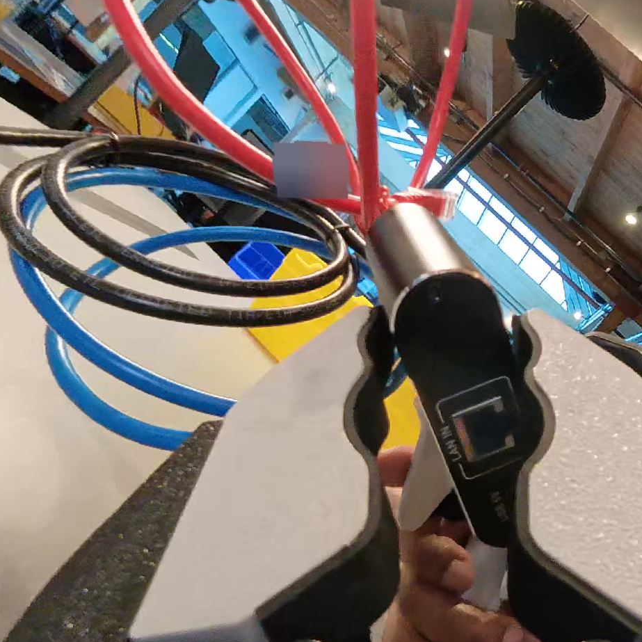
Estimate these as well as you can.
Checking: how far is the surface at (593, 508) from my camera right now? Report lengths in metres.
About 0.068 m

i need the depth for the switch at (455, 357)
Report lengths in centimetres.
About 11.7 cm

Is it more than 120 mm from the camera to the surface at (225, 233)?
Yes

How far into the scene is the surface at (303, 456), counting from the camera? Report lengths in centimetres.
About 8.7 cm

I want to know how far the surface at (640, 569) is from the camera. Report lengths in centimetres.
About 5.9 cm

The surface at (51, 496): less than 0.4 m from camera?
Yes

